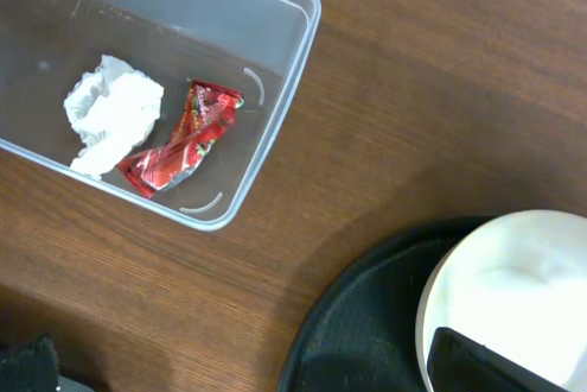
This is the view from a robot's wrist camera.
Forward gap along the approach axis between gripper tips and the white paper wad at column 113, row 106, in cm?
Around 24.6 cm.
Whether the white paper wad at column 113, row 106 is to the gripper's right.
Nope.
